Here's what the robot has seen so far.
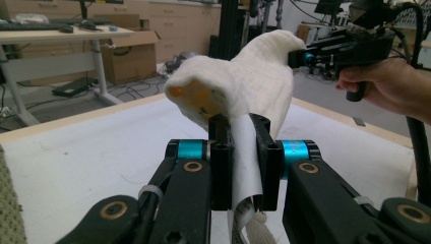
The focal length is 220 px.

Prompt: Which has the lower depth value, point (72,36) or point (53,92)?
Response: point (72,36)

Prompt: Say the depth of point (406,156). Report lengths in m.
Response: 0.42

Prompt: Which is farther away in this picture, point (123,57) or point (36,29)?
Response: point (123,57)

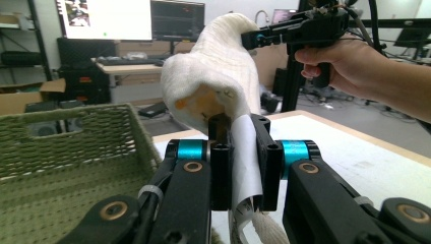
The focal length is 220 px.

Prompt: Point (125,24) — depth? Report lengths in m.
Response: 1.66

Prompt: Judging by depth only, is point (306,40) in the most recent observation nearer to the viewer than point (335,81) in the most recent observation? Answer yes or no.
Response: yes

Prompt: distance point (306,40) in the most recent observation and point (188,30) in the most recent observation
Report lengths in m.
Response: 1.81

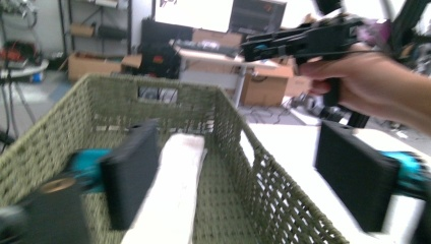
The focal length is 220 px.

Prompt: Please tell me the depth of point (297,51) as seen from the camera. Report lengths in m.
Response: 0.26

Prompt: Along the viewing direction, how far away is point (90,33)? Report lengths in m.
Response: 2.63

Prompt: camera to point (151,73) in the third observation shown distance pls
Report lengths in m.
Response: 2.89

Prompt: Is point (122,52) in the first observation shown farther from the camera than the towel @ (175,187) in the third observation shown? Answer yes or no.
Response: yes

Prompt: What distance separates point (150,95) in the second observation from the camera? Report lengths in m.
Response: 2.06

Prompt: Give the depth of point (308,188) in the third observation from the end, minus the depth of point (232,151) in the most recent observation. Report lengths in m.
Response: -0.32

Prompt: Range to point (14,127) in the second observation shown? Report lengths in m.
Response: 0.36

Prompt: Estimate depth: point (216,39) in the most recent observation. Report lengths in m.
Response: 2.60

